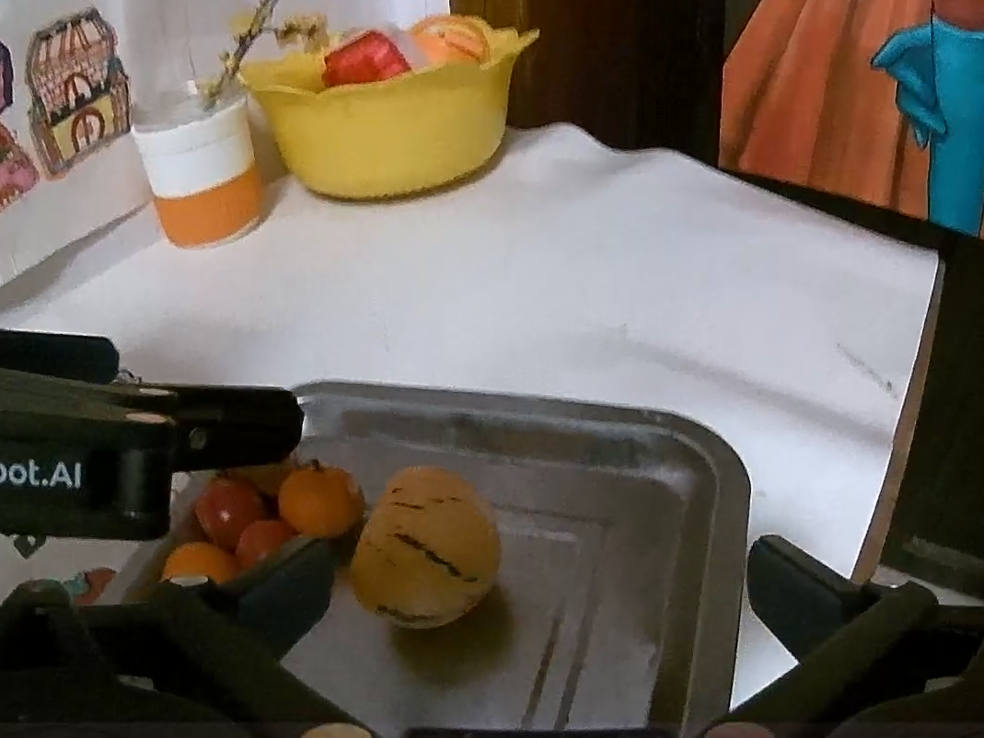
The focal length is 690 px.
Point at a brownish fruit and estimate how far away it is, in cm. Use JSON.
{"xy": [427, 559], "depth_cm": 17.7}
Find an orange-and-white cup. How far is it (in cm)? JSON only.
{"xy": [197, 156], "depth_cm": 38.3}
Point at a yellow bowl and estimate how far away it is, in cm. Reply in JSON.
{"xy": [417, 132], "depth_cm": 41.2}
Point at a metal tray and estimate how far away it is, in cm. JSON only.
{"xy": [611, 613], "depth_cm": 19.7}
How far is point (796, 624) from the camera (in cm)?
10.7
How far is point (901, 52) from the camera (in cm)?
54.7
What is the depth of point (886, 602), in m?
0.081
